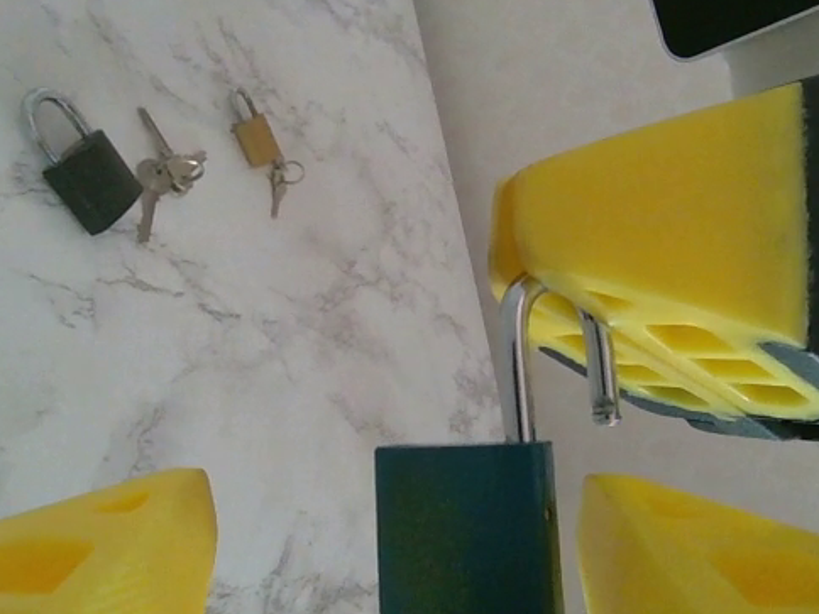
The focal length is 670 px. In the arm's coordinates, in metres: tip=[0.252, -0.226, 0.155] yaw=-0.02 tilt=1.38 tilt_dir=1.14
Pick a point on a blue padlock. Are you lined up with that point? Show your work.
Blue padlock: at (464, 540)
Spot straight below the gripper: (397, 506)
Error right in the image ≈ -0.004 m
Error up in the image ≈ -0.007 m
Image right, in the arm's axes = (cos(yaw), sin(yaw)) = (cos(-0.02), sin(-0.02)) = (1.000, -0.020)
Image up, in the arm's axes = (-sin(yaw), cos(yaw)) = (0.020, 1.000)
Move = error right · image right + error up · image up = -0.004 · (1.000, -0.020) + (-0.007) · (0.020, 1.000) = (-0.004, -0.007) m
New position = tip + move = (0.252, -0.226) + (-0.004, -0.007) = (0.248, -0.233) m
Length of the move = √((-0.004)² + (-0.007)²) = 0.008 m
Lined up (within 0.02 m)? 0.008 < 0.02, so yes
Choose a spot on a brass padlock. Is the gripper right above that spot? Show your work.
Brass padlock: at (254, 141)
Spot straight below the gripper: (397, 506)
Error right in the image ≈ 0.100 m (as if seen from straight overhead; perspective puts the point's pixel left of the landing spot)
Error up in the image ≈ 0.241 m
Image right, in the arm's axes = (cos(yaw), sin(yaw)) = (cos(-0.02), sin(-0.02)) = (1.000, -0.020)
Image up, in the arm's axes = (-sin(yaw), cos(yaw)) = (0.020, 1.000)
Move = error right · image right + error up · image up = 0.100 · (1.000, -0.020) + 0.241 · (0.020, 1.000) = (0.105, 0.239) m
New position = tip + move = (0.252, -0.226) + (0.105, 0.239) = (0.357, 0.013) m
Length of the move = √(0.105² + 0.239²) = 0.261 m
Lined up (within 0.02 m)? 0.261 ≥ 0.02, so no
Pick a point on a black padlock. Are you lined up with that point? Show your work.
Black padlock: at (85, 176)
Spot straight below the gripper: (397, 506)
Error right in the image ≈ 0.017 m (as if seen from straight overhead; perspective puts the point's pixel left of the landing spot)
Error up in the image ≈ 0.137 m
Image right, in the arm's axes = (cos(yaw), sin(yaw)) = (cos(-0.02), sin(-0.02)) = (1.000, -0.020)
Image up, in the arm's axes = (-sin(yaw), cos(yaw)) = (0.020, 1.000)
Move = error right · image right + error up · image up = 0.017 · (1.000, -0.020) + 0.137 · (0.020, 1.000) = (0.020, 0.137) m
New position = tip + move = (0.252, -0.226) + (0.020, 0.137) = (0.272, -0.089) m
Length of the move = √(0.020² + 0.137²) = 0.138 m
Lined up (within 0.02 m)? 0.138 ≥ 0.02, so no
